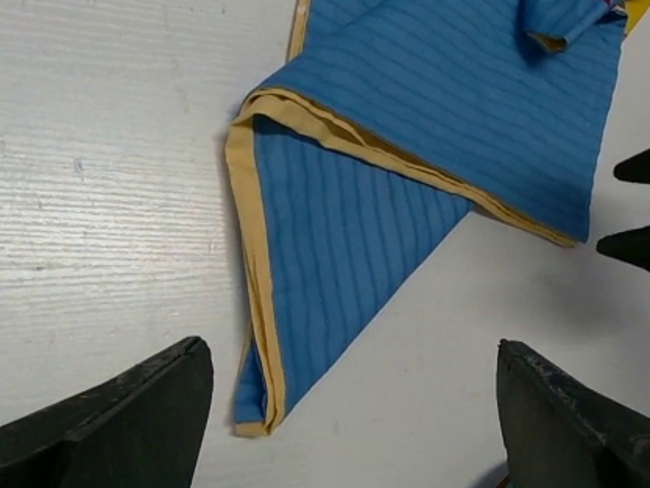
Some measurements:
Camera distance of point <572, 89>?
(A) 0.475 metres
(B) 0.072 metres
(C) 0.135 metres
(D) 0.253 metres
(A) 0.475 metres
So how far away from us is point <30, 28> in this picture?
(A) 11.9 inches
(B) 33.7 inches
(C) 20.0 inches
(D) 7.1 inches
(A) 11.9 inches
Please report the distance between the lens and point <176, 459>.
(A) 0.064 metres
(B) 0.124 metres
(B) 0.124 metres
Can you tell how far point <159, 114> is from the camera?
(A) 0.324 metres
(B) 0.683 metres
(A) 0.324 metres
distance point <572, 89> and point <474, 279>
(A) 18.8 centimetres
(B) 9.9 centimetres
(A) 18.8 centimetres
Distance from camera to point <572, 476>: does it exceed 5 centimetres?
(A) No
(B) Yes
(B) Yes
